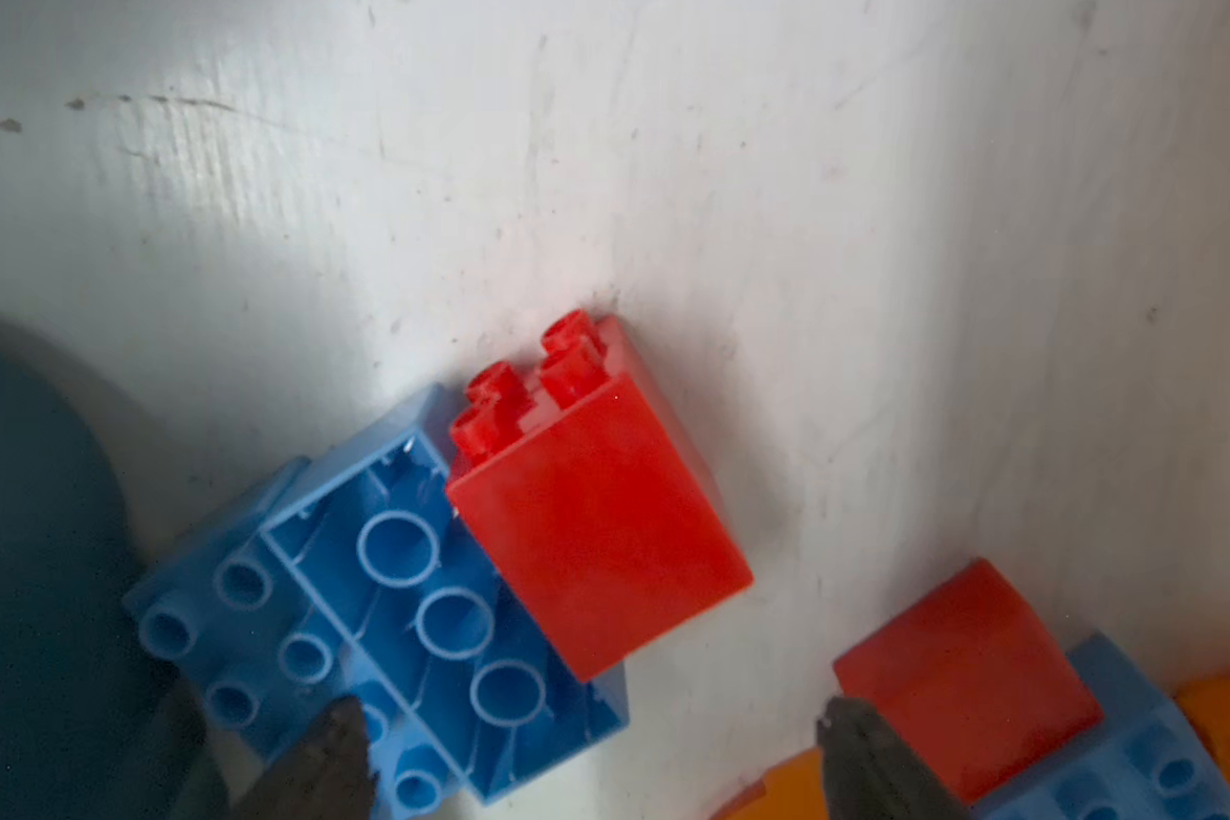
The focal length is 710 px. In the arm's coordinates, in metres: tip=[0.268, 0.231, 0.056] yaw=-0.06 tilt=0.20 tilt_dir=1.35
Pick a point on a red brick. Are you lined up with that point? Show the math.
Red brick: pixel (592, 513)
Where the gripper would land: (574, 643)
Error right in the image: about 0.003 m
Error up in the image: about 0.021 m
Image right, in the arm's axes = (cos(yaw), sin(yaw)) = (cos(-0.06), sin(-0.06)) = (0.998, -0.060)
Image up, in the arm's axes = (-sin(yaw), cos(yaw)) = (0.060, 0.998)
Move = error right * image right + error up * image up = 0.003 * (0.998, -0.060) + 0.021 * (0.060, 0.998) = (0.004, 0.021) m
Goal = tip + move = (0.268, 0.231) + (0.004, 0.021) = (0.272, 0.252) m
Distance to move = sqrt(0.004^2 + 0.021^2) = 0.021 m
Lined up (within 0.02 m)? 0.021 >= 0.02, so no
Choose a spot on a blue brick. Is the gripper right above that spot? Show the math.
Blue brick: pixel (430, 613)
Where the gripper would land: (574, 643)
Error right in the image: about -0.025 m
Error up in the image: about -0.002 m
Image right, in the arm's axes = (cos(yaw), sin(yaw)) = (cos(-0.06), sin(-0.06)) = (0.998, -0.060)
Image up, in the arm's axes = (-sin(yaw), cos(yaw)) = (0.060, 0.998)
Move = error right * image right + error up * image up = -0.025 * (0.998, -0.060) + (-0.002) * (0.060, 0.998) = (-0.025, 0.000) m
Goal = tip + move = (0.268, 0.231) + (-0.025, 0.000) = (0.243, 0.231) m
Distance to move = sqrt((-0.025)^2 + 0.000^2) = 0.025 m
Lined up (within 0.02 m)? 0.025 >= 0.02, so no
